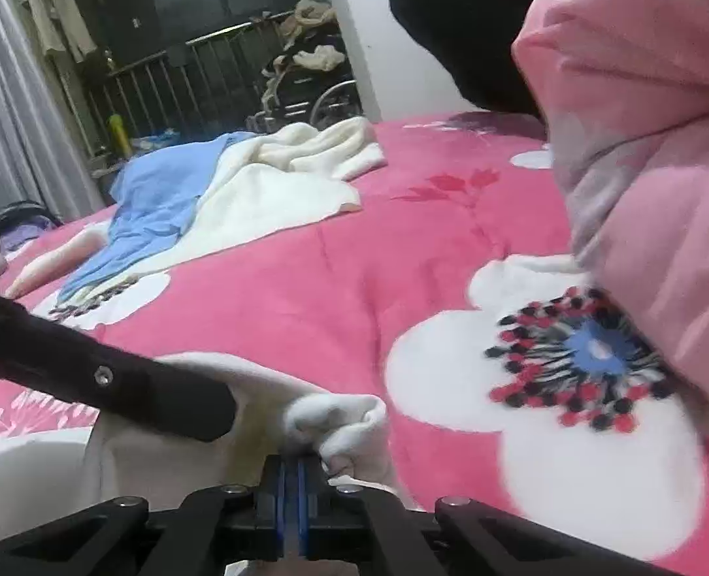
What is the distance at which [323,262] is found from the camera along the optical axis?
1.284 feet

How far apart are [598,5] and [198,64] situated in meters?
3.116

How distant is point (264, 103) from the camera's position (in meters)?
2.122

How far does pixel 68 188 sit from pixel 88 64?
4.603ft

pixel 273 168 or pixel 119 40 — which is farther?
pixel 119 40

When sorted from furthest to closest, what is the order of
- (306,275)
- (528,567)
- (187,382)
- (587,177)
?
1. (306,275)
2. (587,177)
3. (187,382)
4. (528,567)

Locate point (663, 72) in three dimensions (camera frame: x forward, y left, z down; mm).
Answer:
(153, -124, -89)

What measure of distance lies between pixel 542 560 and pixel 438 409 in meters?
0.153

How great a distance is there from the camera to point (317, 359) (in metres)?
0.268

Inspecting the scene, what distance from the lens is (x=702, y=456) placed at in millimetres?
152

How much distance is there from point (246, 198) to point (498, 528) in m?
0.518

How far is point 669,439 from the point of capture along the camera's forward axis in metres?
0.164

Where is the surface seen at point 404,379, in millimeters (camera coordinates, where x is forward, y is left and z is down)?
(242, -25, 45)

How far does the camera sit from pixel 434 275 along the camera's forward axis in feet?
1.096

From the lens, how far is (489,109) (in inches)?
30.83

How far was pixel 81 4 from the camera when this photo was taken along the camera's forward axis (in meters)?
2.258

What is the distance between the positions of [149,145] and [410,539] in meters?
2.315

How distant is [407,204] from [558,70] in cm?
28.2

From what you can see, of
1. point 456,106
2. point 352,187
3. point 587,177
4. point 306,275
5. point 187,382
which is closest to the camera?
point 187,382

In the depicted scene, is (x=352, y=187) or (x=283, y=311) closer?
(x=283, y=311)

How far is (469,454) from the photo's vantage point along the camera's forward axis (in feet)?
0.622

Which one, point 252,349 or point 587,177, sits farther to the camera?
point 252,349

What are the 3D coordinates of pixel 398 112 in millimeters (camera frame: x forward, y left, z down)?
(1686, -169, -634)
